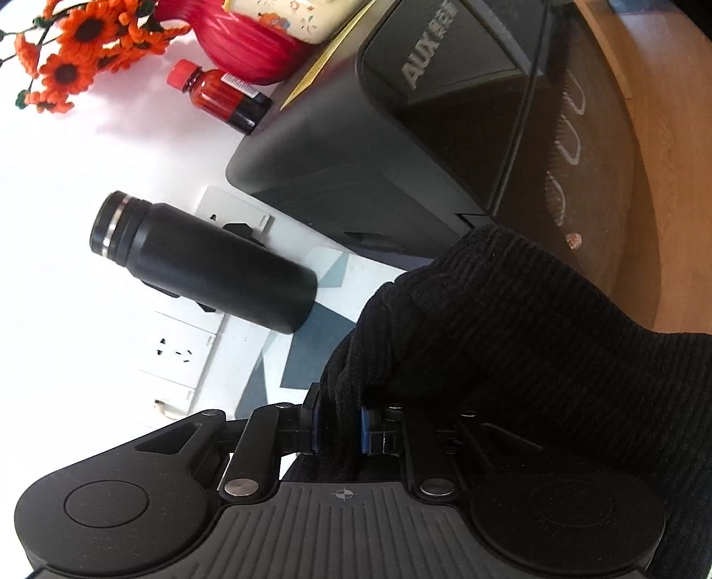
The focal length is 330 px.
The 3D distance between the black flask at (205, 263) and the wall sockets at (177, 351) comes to 16 centimetres.
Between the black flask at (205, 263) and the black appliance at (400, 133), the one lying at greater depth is the black flask.
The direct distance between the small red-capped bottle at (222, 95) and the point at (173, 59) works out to 16 centimetres.
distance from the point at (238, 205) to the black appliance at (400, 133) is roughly 31 centimetres
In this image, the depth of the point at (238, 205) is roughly 38 centimetres.
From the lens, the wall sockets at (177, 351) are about 40 centimetres away.
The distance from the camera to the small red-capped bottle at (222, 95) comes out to 24 centimetres.
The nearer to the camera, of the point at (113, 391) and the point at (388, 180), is the point at (388, 180).
